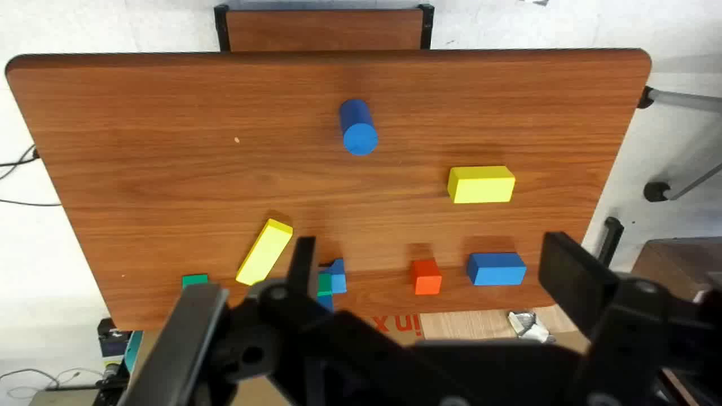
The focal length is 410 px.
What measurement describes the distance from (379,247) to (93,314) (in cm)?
149.0

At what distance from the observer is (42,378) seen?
1690 millimetres

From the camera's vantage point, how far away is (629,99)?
0.418 metres

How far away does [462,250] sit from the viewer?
510 millimetres

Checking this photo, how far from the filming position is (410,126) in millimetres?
415

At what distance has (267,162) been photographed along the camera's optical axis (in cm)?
42.4

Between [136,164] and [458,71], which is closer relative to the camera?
[458,71]

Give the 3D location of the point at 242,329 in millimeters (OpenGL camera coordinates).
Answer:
(-31, -32, -107)

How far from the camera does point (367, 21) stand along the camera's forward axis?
114.8cm

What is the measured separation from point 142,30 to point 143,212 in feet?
3.124

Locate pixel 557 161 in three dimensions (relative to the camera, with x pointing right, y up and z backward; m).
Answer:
(0.213, 0.046, -0.450)

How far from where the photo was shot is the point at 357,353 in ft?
0.275

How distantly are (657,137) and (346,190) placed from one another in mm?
1485

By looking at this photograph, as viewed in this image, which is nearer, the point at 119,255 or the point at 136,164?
the point at 136,164

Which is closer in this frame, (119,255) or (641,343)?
(641,343)

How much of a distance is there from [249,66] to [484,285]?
36.8cm

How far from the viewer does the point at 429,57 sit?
1.255 feet

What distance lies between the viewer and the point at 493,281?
51.2 centimetres

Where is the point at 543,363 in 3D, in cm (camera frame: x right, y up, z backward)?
(3.8, -3.4, -8.8)

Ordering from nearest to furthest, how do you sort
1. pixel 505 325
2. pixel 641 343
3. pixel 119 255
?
pixel 641 343 < pixel 119 255 < pixel 505 325

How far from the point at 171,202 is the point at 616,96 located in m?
0.470

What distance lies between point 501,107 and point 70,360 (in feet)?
6.302

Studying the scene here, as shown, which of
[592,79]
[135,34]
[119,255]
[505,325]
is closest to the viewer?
[592,79]
